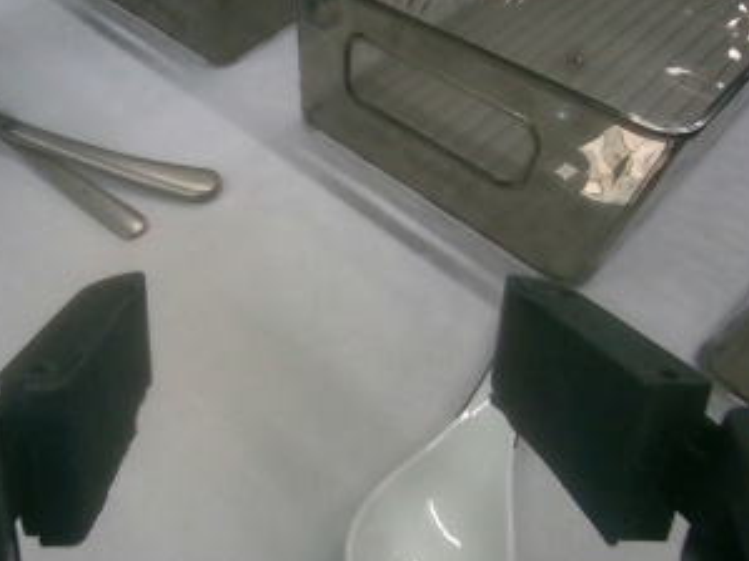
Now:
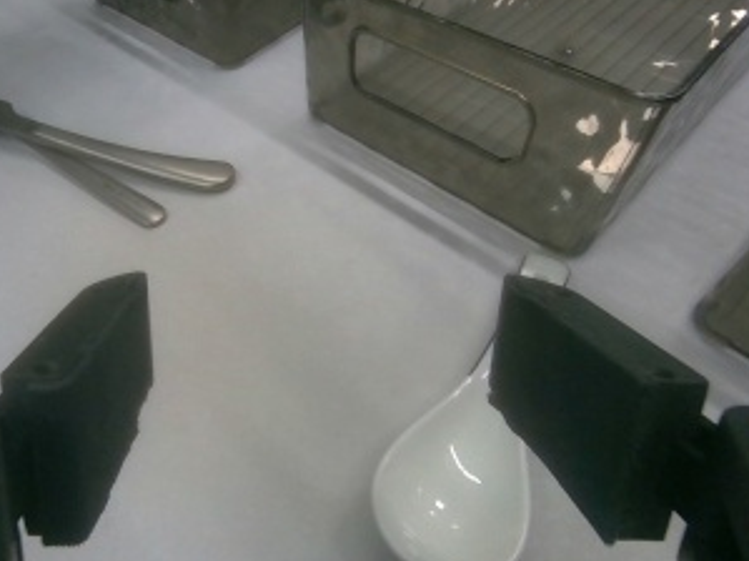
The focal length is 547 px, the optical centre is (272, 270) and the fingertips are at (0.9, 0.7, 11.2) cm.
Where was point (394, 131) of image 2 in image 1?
[389, 142]
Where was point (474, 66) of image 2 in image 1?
[473, 83]
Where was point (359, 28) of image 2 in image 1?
[354, 35]
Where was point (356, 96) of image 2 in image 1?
[351, 104]
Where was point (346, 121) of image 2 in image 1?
[340, 129]
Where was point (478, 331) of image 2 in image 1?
[471, 367]
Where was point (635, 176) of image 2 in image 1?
[644, 207]
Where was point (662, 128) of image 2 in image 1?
[676, 160]
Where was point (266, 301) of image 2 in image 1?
[249, 324]
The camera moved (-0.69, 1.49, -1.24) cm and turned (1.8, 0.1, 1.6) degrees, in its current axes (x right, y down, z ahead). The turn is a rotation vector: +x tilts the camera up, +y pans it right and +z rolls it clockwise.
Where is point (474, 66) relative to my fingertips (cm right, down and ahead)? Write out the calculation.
Match in image 1: (473, 83)
Lens distortion: small
With the camera's turn undone = (473, 83) rotated by (-1.8, -0.1, -1.6) degrees = (465, 97)
Disparity in y = 97 − 66 = 31 px
Pixels from centre = 97 − 270 = -173 px
Depth = (focal length × move down − pixels from centre × move ahead) ÷ disparity = (547 × 1.49 − (-173) × (-1.24)) ÷ 31 = (815.03 − 214.52) ÷ 31 = 600.51 ÷ 31 = 19.4 cm
Right of the camera = (x − centre x) × depth ÷ focal length = (474 − 272) × 19.4 ÷ 547 = 7.2 cm
Down from the camera = (y − centre y) × depth ÷ focal length = (66 − 270) × 19.4 ÷ 547 = -7.2 cm
From the fingertips = (right, down, depth) − fingertips = (7.2, -7.2, 19.4) − (0.9, 0.7, 11.2) = (6.3, -7.9, 8.2) cm
If I closed now, would that point be between the fingertips? no
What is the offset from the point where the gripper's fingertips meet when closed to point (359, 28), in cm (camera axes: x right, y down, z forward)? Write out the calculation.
Match in image 1: (354, 35)
Lens distortion: small
With the camera's turn undone = (354, 35) rotated by (-1.8, -0.1, -1.6) degrees = (346, 53)
Disparity in y = 53 − 28 = 25 px
Pixels from centre = 53 − 270 = -217 px
Depth = (focal length × move down − pixels from centre × move ahead) ÷ disparity = (547 × 1.49 − (-217) × (-1.24)) ÷ 25 = (815.03 − 269.08) ÷ 25 = 545.95 ÷ 25 = 21.8 cm
Right of the camera = (x − centre x) × depth ÷ focal length = (359 − 272) × 21.8 ÷ 547 = 3.5 cm
Down from the camera = (y − centre y) × depth ÷ focal length = (28 − 270) × 21.8 ÷ 547 = -9.6 cm
From the fingertips = (right, down, depth) − fingertips = (3.5, -9.6, 21.8) − (0.9, 0.7, 11.2) = (2.6, -10.3, 10.6) cm
If I closed now, would that point be between the fingertips? no
